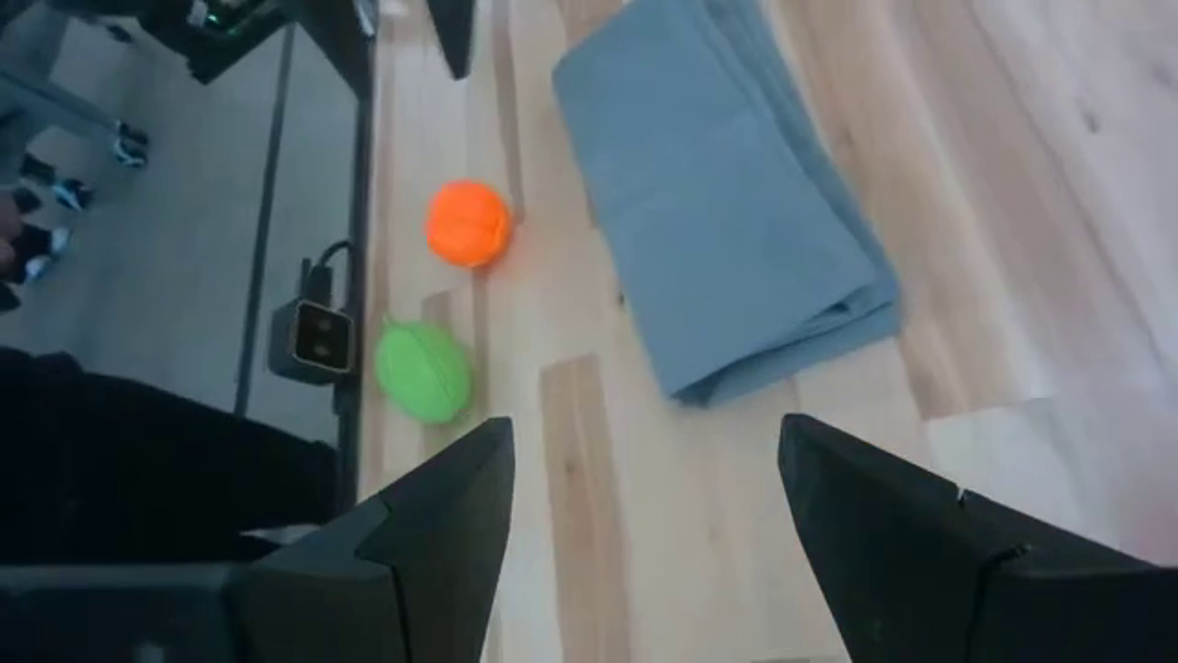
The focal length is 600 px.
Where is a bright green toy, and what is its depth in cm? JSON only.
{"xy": [424, 369], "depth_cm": 32.6}
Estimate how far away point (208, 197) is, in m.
2.547
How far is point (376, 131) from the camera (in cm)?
49.2
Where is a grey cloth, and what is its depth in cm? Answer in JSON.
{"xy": [750, 260], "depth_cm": 26.4}
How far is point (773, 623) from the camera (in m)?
0.242
